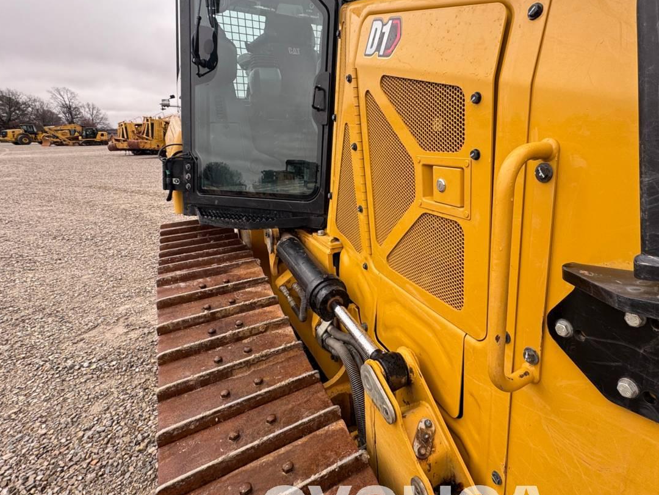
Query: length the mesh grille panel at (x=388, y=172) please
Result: About 0.34 m
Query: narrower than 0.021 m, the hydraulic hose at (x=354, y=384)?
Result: Nope
